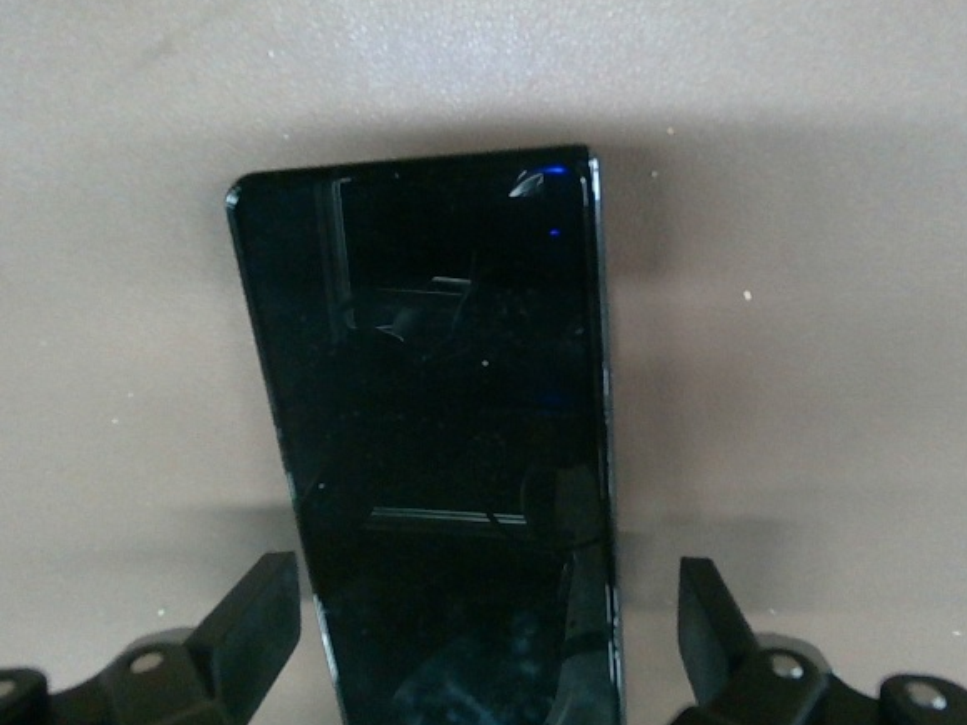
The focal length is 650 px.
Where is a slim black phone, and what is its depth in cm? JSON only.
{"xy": [424, 294], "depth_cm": 12.6}
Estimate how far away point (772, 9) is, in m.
0.115
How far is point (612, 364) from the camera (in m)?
0.140
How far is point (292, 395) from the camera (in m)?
0.134
